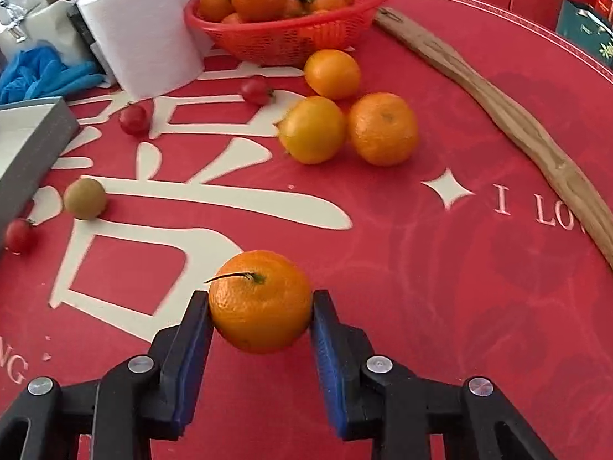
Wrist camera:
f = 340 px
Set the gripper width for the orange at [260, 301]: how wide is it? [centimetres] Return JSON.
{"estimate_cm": 3.5}
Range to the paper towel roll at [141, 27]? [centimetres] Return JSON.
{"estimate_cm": 21.5}
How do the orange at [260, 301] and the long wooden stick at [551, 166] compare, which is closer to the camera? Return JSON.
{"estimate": "orange"}
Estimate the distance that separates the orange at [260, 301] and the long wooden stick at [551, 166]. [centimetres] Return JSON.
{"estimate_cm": 18.0}
